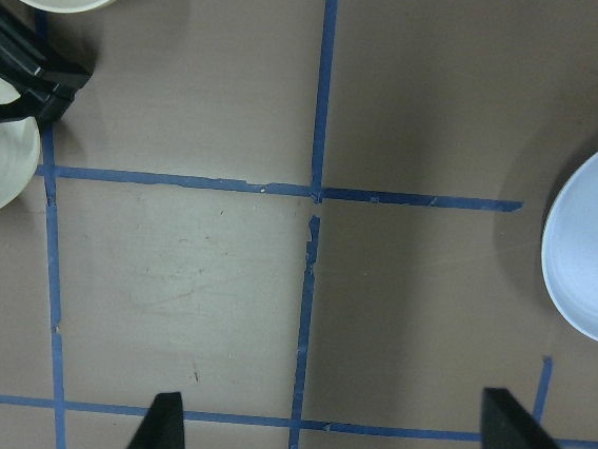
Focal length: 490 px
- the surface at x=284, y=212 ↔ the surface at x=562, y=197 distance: 240 mm
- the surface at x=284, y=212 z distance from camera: 446 mm
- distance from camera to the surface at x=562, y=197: 422 mm
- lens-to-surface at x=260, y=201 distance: 444 mm
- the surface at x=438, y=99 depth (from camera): 422 mm
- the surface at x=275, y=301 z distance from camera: 468 mm
